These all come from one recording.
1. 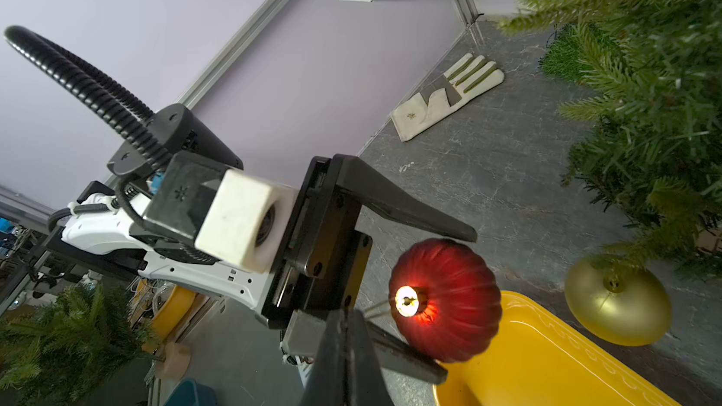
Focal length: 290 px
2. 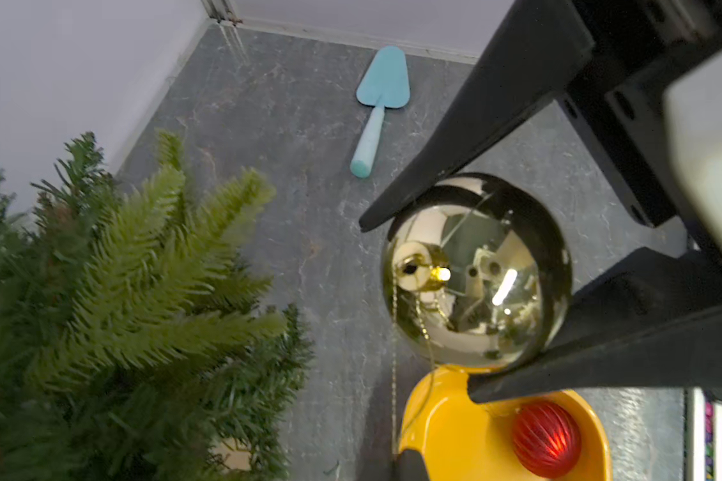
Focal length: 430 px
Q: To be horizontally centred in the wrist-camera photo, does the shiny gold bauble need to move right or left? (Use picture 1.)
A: left
